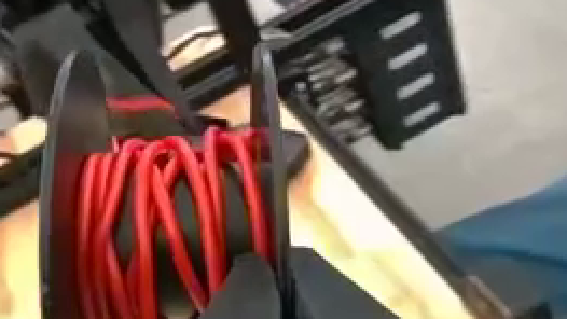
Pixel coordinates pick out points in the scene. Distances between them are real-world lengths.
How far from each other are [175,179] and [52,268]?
26 millimetres

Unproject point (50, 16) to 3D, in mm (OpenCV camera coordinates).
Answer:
(-103, -63, 301)

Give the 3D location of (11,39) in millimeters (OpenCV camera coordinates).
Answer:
(-122, -54, 302)

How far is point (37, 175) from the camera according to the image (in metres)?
0.761

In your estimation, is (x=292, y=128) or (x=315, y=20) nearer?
(x=292, y=128)

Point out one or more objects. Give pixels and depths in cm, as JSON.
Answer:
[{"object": "spool", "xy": [156, 227], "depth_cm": 11.7}]

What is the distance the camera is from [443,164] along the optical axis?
1665 millimetres

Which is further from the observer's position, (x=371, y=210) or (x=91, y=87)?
(x=371, y=210)

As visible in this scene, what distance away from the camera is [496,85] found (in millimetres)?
1824

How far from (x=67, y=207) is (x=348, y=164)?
20.90 inches

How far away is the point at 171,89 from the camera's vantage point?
0.306 m

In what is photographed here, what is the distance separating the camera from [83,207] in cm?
11.8

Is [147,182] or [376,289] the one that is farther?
[376,289]

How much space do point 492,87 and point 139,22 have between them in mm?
1624

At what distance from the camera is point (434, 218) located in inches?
61.04

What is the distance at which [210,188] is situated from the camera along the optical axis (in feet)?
0.386

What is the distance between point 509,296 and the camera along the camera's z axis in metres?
0.420
